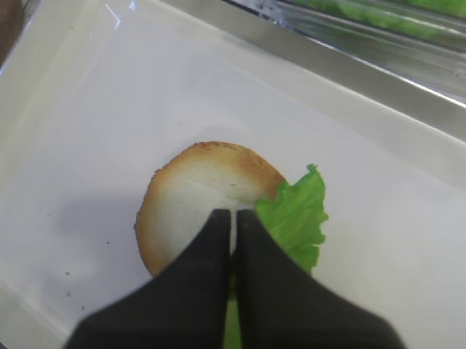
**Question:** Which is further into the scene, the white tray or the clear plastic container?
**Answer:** the white tray

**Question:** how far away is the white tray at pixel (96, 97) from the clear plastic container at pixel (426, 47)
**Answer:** ~20.8 cm

